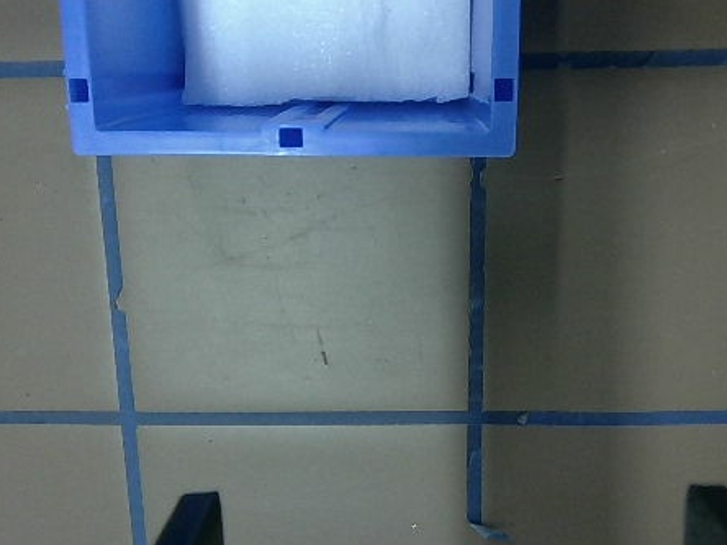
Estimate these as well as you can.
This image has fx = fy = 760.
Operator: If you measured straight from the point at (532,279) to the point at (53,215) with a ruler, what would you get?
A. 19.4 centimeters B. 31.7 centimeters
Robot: B
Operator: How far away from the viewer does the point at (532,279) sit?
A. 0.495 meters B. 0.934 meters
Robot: A
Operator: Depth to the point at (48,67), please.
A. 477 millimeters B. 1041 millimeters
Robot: A
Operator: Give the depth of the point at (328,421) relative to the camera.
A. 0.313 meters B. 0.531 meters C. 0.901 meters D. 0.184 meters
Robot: B
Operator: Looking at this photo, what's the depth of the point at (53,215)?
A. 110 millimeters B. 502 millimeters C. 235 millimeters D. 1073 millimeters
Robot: B
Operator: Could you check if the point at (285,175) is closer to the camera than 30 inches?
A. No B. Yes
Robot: B
